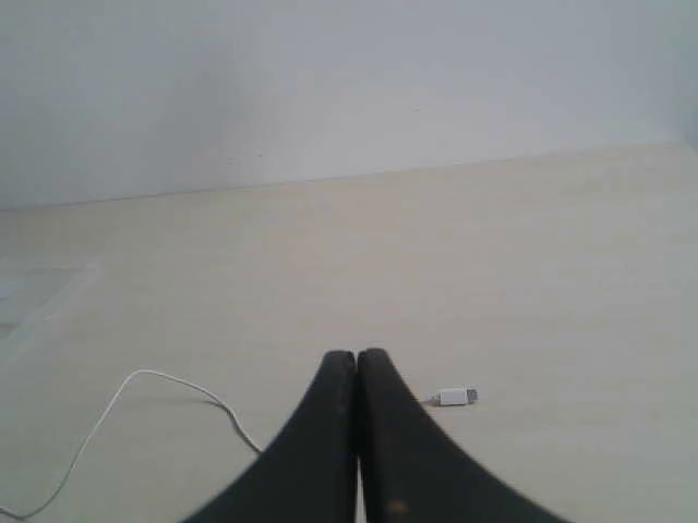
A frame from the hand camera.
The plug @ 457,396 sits 262 mm from the gripper's fingertips.
